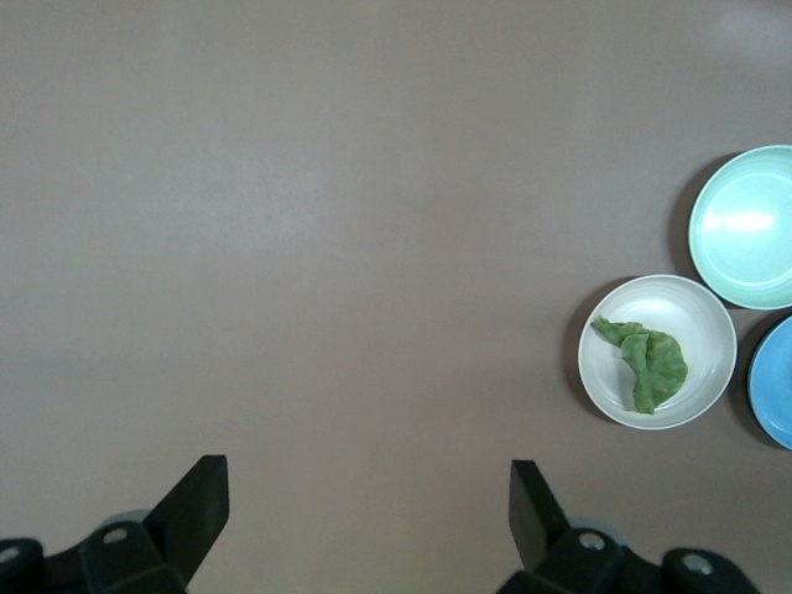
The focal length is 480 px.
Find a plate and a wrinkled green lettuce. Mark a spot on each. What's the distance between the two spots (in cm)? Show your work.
Plate: pixel (740, 217), depth ≈ 59.5 cm
Wrinkled green lettuce: pixel (650, 352), depth ≈ 59.8 cm
Offset in the image plane ≈ 20.3 cm
Depth offset = 59.8 − 59.5 = 0.3 cm
Distance = √(offset in the image plane² + depth offset²) = √(20.3² + 0.3²) = 20.3 cm
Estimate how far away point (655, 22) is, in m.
0.581
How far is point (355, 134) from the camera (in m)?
0.601
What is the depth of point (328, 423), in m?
0.643
